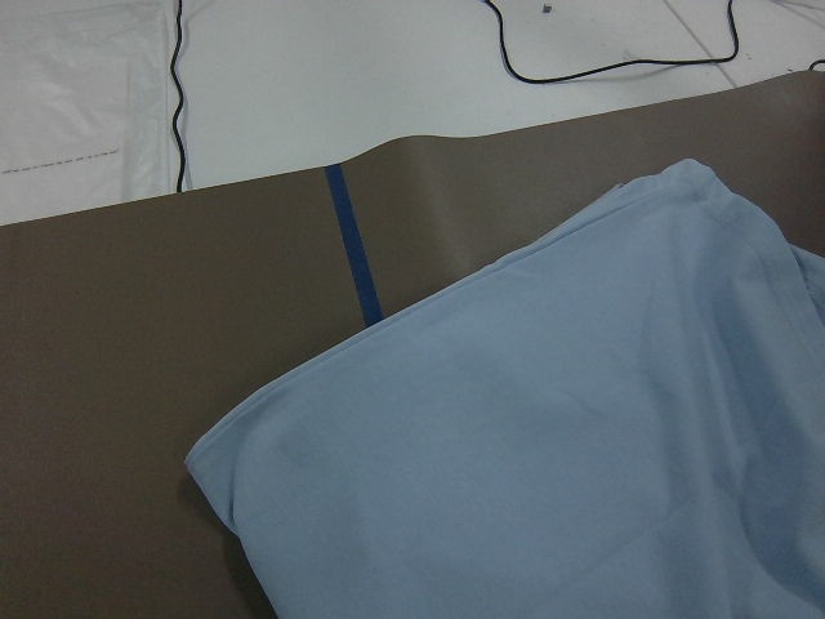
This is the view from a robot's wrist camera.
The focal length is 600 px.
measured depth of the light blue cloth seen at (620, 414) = 295 mm.
